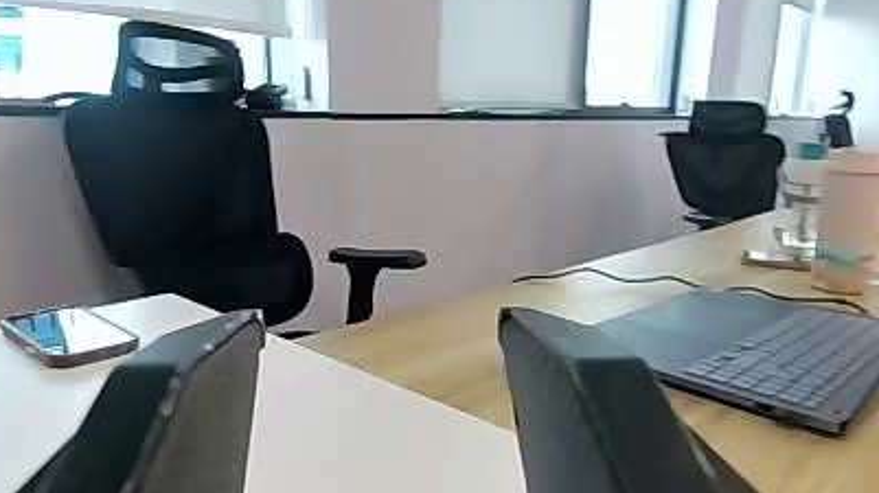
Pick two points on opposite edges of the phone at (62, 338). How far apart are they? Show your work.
Actual size ~ 13.0 cm
Edges: (7, 338), (139, 338)
Size in pixels = 139 - 7 = 132 px
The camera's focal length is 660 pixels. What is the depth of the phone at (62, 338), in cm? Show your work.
Distance = focal length * actual size / size in pixels = 660 * 13.0 / 132 = 65.0 cm
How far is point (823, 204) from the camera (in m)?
0.883
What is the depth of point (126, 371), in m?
0.075
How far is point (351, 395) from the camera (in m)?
0.536
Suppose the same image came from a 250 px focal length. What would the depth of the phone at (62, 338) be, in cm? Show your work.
Distance = focal length * actual size / size in pixels = 250 * 13.0 / 132 = 24.6 cm
